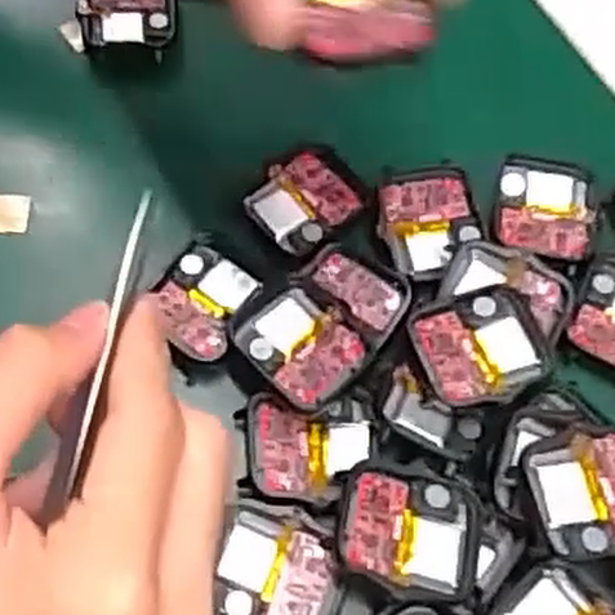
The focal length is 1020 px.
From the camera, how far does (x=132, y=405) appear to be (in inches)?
10.38

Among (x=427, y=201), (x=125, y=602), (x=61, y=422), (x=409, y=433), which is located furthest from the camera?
(x=427, y=201)

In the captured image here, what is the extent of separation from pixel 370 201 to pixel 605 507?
13.0 centimetres

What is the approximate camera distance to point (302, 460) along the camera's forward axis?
0.328 meters

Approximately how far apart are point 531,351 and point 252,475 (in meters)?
0.103

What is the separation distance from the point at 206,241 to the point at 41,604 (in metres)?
0.156

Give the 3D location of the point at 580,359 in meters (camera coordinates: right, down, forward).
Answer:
(0.092, 0.017, 0.353)

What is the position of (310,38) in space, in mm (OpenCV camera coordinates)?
(1, -67, 248)

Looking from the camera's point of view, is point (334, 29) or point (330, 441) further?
point (330, 441)

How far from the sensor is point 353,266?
35.5 centimetres

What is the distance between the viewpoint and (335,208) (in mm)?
368

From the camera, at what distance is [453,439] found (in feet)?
1.083

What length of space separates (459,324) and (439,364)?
0.051 feet

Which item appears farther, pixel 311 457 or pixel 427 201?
pixel 427 201

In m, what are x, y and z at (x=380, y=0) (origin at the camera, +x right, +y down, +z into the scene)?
(0.019, -0.078, 0.256)

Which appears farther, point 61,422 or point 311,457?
point 311,457

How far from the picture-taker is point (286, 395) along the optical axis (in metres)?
0.327

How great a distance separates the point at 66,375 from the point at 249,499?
0.262 feet

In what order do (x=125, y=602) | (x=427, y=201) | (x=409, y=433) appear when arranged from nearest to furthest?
(x=125, y=602), (x=409, y=433), (x=427, y=201)

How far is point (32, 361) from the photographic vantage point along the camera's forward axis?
26.5 cm

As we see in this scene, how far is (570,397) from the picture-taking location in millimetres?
345

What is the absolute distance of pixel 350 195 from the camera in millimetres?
370

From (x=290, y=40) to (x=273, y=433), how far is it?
134 millimetres
